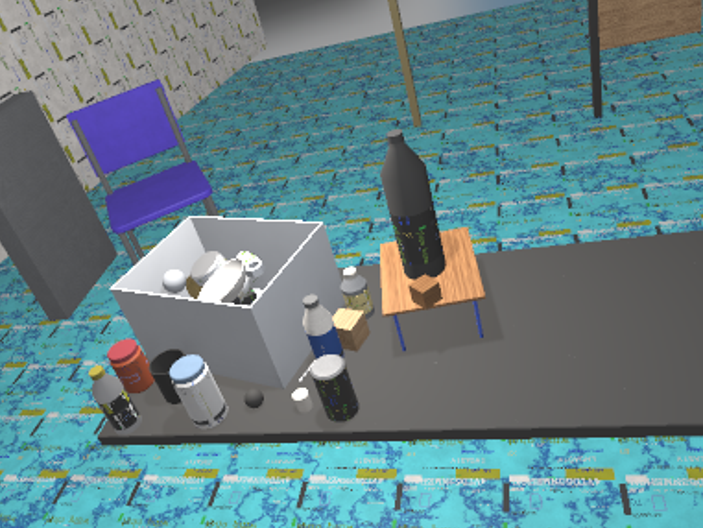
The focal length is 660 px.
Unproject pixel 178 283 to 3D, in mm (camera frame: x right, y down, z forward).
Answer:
(-408, 46, 1531)

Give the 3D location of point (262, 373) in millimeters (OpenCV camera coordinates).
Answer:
(-187, 230, 1377)

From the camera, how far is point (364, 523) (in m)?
1.782

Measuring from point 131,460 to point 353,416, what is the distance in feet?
4.046

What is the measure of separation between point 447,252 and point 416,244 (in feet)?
0.447

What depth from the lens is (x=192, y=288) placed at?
1.568 m

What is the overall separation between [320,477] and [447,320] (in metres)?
0.777

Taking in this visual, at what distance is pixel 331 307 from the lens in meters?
1.517

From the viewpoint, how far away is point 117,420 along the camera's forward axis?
1.352m

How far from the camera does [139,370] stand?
144.9cm

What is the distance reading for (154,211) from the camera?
2.648m

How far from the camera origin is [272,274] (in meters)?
1.641

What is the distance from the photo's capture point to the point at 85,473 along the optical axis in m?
2.178

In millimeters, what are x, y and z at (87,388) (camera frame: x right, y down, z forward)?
(-1041, 492, 2556)

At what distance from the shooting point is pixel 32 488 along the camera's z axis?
2180mm

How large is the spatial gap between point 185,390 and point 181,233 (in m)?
0.496

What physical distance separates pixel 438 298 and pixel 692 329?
0.462 metres
